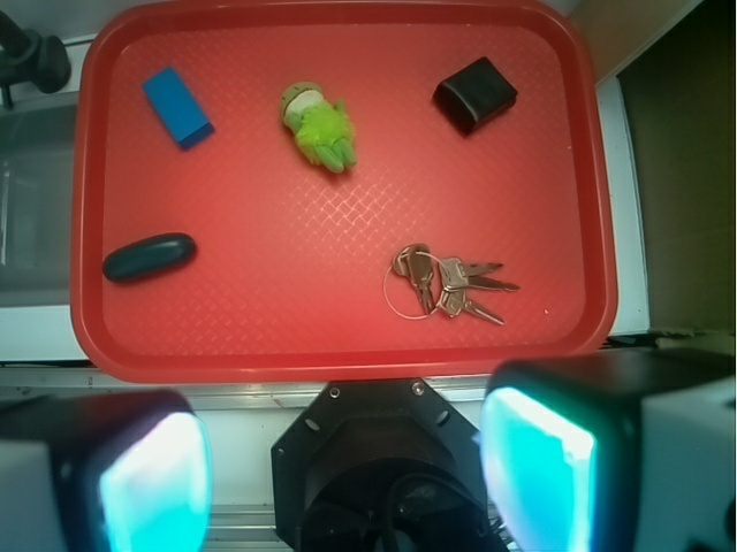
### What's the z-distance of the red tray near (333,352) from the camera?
~0.29 m.

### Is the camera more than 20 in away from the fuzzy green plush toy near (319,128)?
No.

